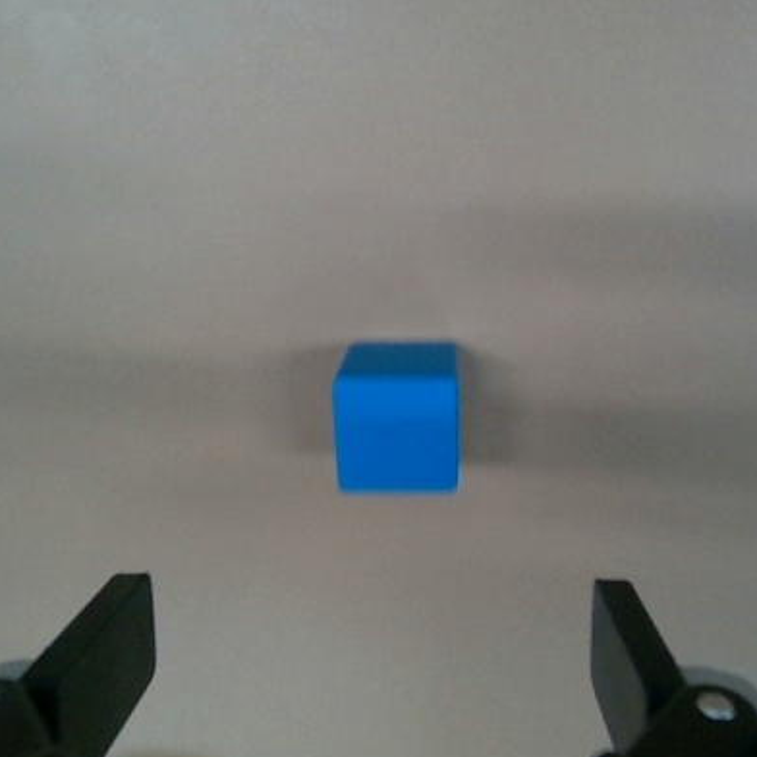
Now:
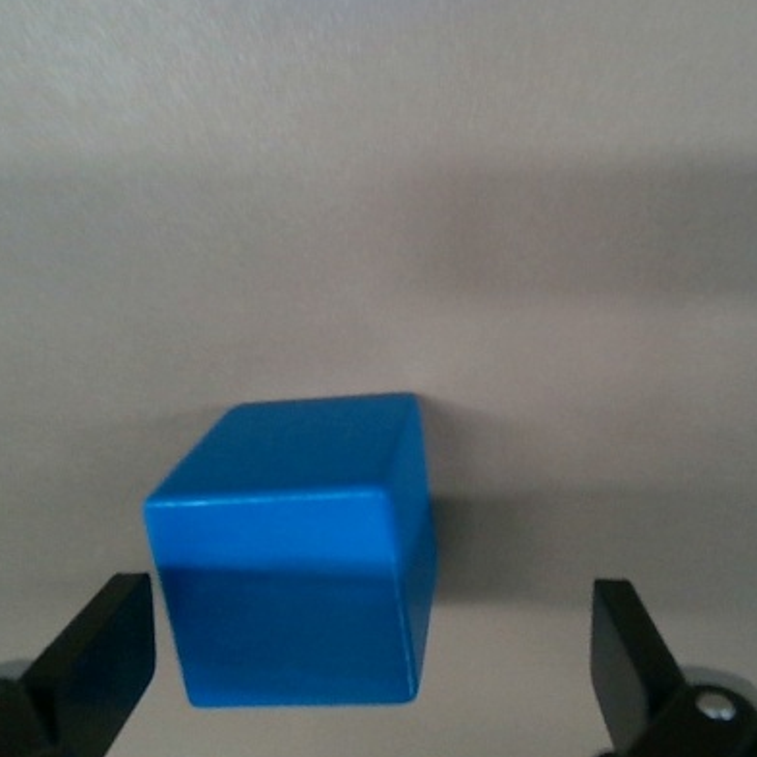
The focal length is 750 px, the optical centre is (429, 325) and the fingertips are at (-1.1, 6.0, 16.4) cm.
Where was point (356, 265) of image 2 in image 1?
[429, 262]
